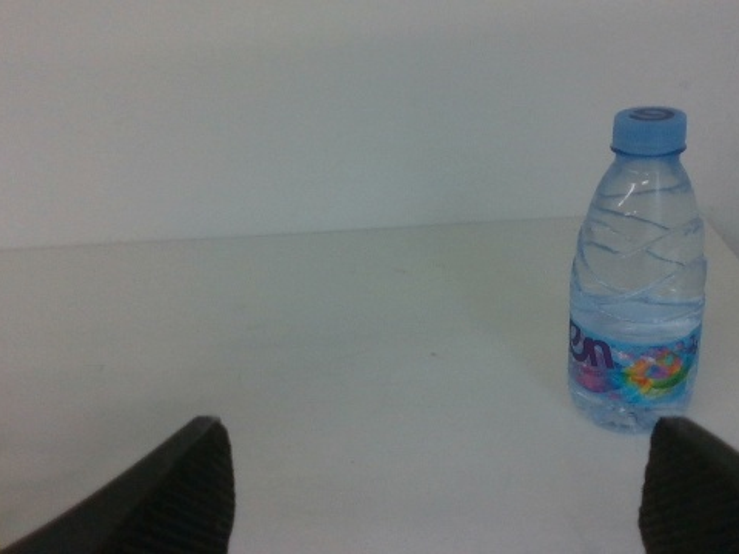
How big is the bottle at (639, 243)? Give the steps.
True span: about 16.9 cm
Endpoints: (631, 431), (646, 107)
Apparent span = sqrt((646 - 631)^2 + (431 - 107)^2) = 324 px
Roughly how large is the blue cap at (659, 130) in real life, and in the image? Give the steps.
True span: about 3.2 cm
Endpoints: (613, 130), (685, 130)
Apparent span = 685 - 613 = 72 px
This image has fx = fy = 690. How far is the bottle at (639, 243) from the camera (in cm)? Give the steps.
Depth = focal length * true span / apparent span = 690 * 16.9 / 324 = 36.0 cm
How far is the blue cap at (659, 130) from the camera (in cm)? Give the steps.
Depth = focal length * true span / apparent span = 690 * 3.2 / 72 = 30.7 cm
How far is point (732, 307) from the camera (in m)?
0.491
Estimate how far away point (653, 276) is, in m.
0.335
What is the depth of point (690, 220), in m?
0.335
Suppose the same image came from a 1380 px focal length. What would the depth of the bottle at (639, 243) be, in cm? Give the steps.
Depth = focal length * true span / apparent span = 1380 * 16.9 / 324 = 72.0 cm
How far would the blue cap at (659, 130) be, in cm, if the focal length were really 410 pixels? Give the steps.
Depth = focal length * true span / apparent span = 410 * 3.2 / 72 = 18.2 cm
